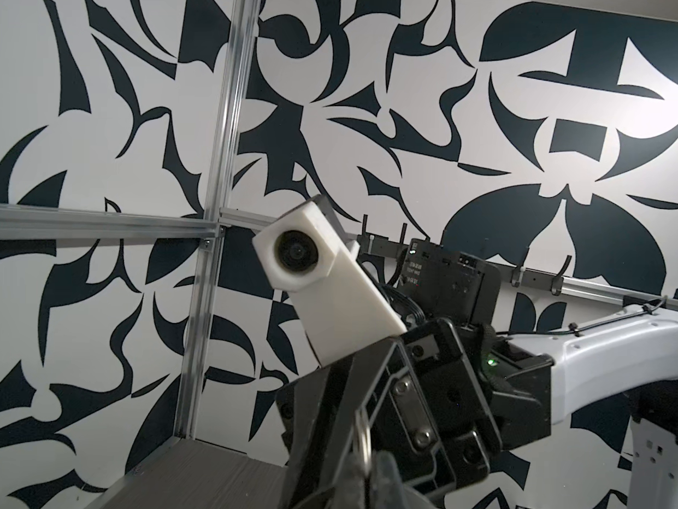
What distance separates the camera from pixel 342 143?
761mm

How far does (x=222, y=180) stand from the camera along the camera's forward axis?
0.790 m

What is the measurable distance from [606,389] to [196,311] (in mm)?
740

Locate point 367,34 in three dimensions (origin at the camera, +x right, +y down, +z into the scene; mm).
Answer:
(62, -410, 745)

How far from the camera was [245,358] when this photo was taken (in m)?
0.815

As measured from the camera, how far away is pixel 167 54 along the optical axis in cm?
60.9

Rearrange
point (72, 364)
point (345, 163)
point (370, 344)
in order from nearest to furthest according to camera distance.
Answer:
point (370, 344) < point (72, 364) < point (345, 163)

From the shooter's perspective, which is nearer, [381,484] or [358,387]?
[381,484]

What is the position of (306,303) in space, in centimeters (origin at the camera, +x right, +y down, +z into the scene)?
(-1.5, 2.3, 18.2)

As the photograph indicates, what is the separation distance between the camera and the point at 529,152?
693mm

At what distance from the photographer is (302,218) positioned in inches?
6.80

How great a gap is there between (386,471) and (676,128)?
2.878ft

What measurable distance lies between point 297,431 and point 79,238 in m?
0.463

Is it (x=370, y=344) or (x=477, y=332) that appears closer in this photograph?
(x=370, y=344)

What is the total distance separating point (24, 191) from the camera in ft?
1.433

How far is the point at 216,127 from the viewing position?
2.542 feet

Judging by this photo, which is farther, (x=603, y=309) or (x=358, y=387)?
(x=603, y=309)

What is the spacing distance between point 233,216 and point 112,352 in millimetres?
316

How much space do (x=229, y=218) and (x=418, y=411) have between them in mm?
696

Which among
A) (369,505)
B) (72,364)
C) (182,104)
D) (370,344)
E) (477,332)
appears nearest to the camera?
(369,505)

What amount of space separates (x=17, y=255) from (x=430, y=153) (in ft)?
2.122

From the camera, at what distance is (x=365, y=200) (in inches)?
29.72

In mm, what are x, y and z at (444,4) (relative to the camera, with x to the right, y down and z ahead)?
(210, -454, 716)
